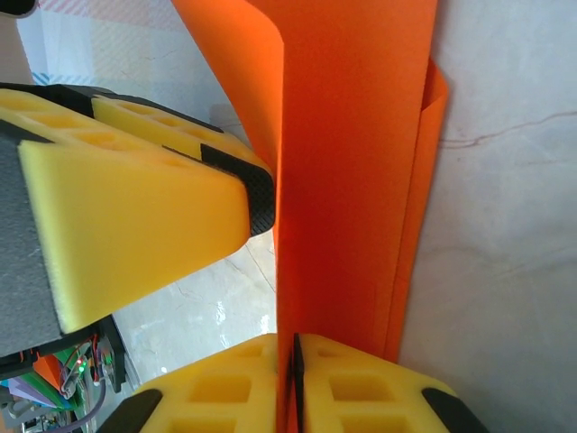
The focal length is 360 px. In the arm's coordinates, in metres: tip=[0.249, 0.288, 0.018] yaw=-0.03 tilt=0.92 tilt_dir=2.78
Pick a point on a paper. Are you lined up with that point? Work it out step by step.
Paper: at (352, 180)
Where the gripper would land if it went straight down: (318, 338)
Gap right in the image ≈ 0.016 m
Gap up in the image ≈ 0.045 m
Image right, in the arm's axes = (cos(yaw), sin(yaw)) = (cos(-0.03), sin(-0.03)) = (1.000, -0.030)
Image up, in the arm's axes = (-sin(yaw), cos(yaw)) = (0.030, 1.000)
Move = gap right · image right + gap up · image up = 0.016 · (1.000, -0.030) + 0.045 · (0.030, 1.000) = (0.017, 0.045) m
Goal = tip + move = (0.249, 0.288) + (0.017, 0.045) = (0.266, 0.333) m
Length of the move = √(0.017² + 0.045²) = 0.048 m
Lined up (within 0.02 m)? 0.048 ≥ 0.02, so no
